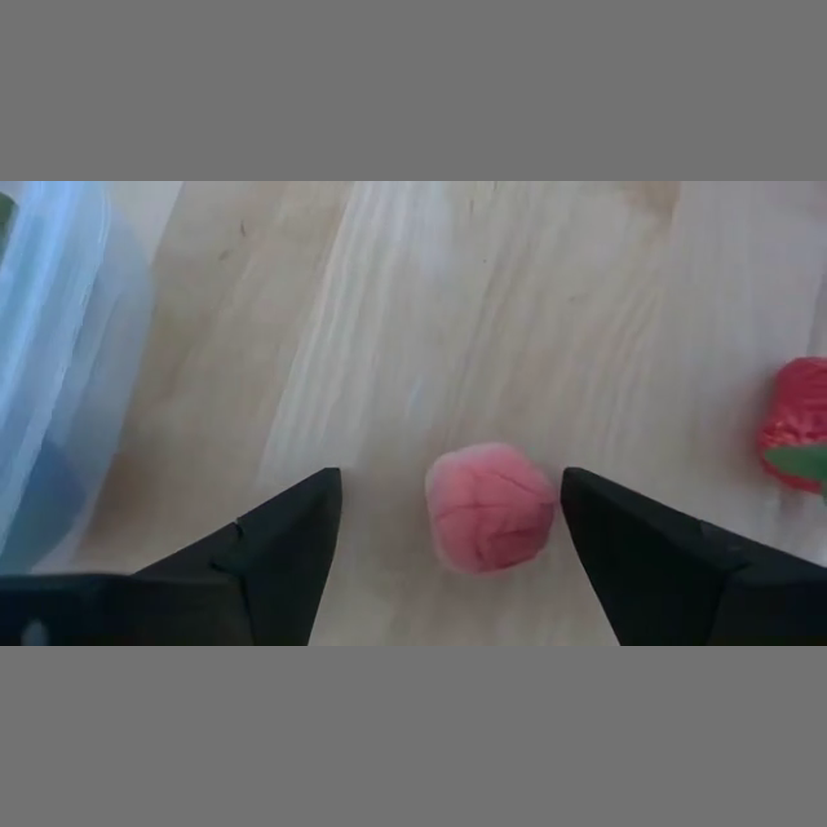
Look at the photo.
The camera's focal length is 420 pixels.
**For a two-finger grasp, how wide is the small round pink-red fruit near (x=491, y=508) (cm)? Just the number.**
3.2

